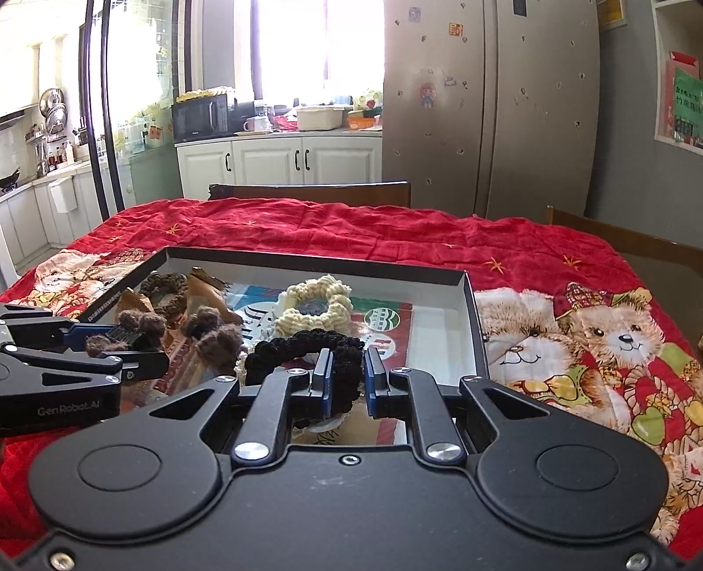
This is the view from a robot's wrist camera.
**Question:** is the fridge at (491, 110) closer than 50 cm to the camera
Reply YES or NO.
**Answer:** NO.

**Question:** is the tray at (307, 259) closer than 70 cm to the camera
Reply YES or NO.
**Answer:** YES.

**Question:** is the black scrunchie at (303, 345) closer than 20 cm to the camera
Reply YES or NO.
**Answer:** YES.

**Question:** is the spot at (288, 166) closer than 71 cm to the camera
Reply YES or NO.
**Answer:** NO.

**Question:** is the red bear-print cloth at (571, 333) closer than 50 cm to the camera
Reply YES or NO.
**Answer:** YES.

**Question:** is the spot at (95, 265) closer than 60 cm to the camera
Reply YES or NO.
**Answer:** YES.

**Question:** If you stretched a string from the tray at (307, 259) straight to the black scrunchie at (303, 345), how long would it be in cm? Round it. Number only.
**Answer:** 17

